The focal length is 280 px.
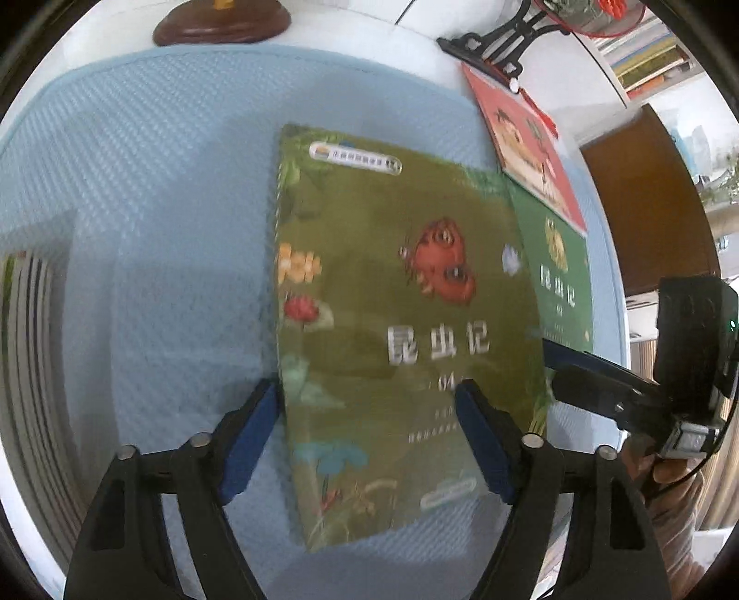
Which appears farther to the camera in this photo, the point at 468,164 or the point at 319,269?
the point at 468,164

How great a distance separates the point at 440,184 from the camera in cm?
16.8

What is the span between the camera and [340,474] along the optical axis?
0.111 m

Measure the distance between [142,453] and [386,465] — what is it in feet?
0.364

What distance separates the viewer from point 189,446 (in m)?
0.063

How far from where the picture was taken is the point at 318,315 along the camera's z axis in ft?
0.398

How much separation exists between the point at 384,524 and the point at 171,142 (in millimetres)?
226

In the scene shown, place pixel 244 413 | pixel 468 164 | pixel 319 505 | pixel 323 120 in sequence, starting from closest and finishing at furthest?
pixel 244 413 → pixel 319 505 → pixel 323 120 → pixel 468 164

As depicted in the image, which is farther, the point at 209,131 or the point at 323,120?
the point at 323,120

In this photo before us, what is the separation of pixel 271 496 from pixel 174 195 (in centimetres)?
14.2

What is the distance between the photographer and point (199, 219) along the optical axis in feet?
0.347

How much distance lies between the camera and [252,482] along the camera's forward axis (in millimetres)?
95

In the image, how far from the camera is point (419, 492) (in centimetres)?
12.5

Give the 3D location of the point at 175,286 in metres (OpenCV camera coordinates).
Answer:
(-0.079, -0.009, 0.098)

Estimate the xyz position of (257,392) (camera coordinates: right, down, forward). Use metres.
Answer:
(-0.040, 0.031, 0.096)

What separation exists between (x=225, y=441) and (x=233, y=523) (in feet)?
0.199

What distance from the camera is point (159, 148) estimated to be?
99mm

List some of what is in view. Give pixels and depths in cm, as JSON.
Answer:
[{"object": "green volume", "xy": [560, 273], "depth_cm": 21.9}]
